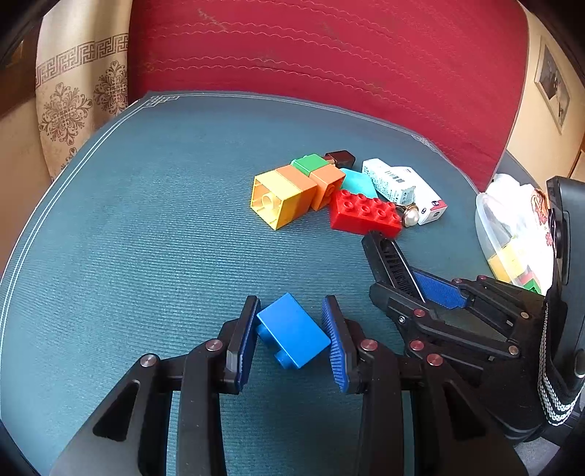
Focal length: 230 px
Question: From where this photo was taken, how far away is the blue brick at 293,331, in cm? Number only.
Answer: 9.9

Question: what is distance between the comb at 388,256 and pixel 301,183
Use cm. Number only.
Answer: 9.0

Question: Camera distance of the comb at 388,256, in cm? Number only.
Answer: 16.5

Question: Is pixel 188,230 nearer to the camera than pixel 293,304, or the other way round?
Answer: pixel 293,304

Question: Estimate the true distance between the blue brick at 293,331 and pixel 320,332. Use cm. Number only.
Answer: 1.3

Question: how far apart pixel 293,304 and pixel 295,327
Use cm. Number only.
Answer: 1.2

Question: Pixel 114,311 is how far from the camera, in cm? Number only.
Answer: 10.8

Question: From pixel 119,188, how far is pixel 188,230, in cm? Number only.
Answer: 10.6

